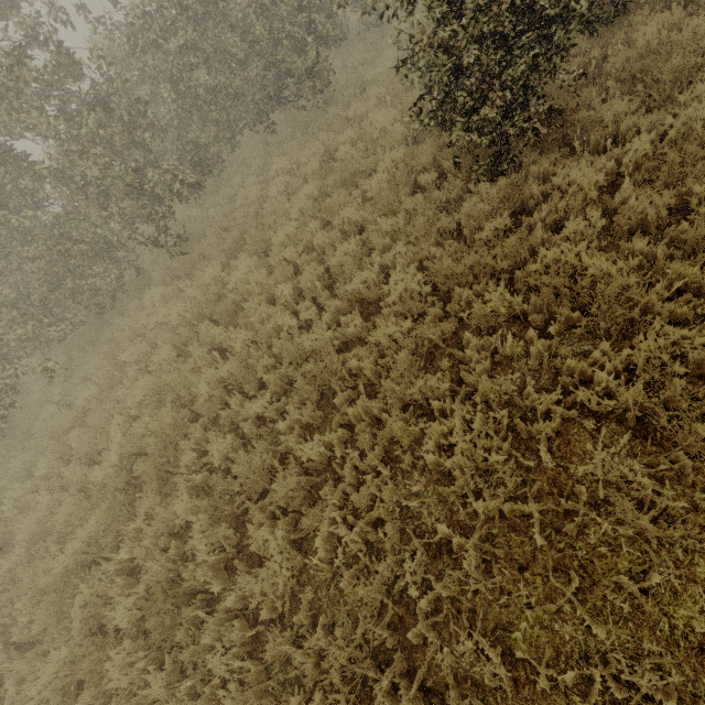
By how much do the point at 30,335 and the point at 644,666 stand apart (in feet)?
41.4

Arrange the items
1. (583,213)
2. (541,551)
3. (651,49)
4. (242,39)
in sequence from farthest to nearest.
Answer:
(242,39) → (651,49) → (583,213) → (541,551)

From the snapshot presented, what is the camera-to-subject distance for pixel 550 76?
491cm

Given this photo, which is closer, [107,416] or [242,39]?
[107,416]

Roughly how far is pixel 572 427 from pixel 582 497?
2.58 feet

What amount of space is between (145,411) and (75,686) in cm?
401

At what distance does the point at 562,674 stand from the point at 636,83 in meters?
7.81

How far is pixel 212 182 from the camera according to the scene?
12.6 metres

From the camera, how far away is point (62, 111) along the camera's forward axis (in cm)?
725

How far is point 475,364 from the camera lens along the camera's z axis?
4.45 meters

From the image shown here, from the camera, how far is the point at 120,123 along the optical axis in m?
8.23

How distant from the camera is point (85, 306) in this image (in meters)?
10.4

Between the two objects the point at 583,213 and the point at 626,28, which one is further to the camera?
the point at 626,28

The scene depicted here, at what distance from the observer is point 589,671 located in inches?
110

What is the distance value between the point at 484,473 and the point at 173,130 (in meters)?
12.9

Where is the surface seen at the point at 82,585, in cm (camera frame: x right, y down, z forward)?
(-392, 338, 511)

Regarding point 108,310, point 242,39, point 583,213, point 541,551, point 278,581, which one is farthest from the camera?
point 108,310

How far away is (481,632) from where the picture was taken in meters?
3.22

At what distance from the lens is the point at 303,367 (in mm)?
5445

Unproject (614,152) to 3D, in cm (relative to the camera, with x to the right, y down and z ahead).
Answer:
(368, -282, 496)

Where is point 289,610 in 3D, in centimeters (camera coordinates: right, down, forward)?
(-74, 301, 410)

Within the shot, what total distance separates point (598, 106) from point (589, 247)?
2.56 metres
